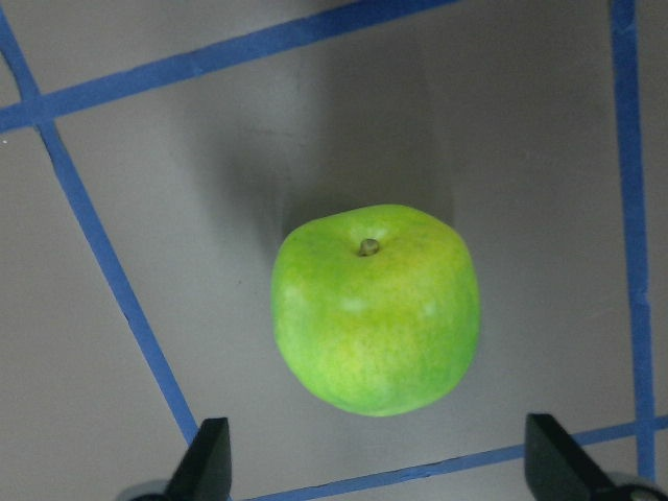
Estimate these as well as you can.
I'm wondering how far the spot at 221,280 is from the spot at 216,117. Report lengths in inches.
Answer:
2.9in
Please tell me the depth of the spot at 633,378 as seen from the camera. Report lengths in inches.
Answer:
9.8in
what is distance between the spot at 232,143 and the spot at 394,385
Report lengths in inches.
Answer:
4.6in
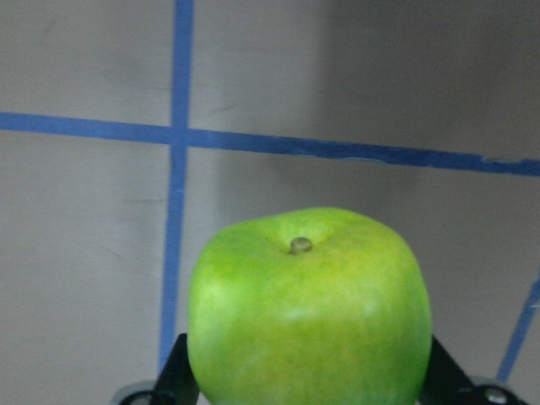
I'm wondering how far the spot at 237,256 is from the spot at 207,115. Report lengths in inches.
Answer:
4.3in
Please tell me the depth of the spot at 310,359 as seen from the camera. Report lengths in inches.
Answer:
4.4in
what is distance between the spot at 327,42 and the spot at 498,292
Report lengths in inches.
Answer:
7.6in
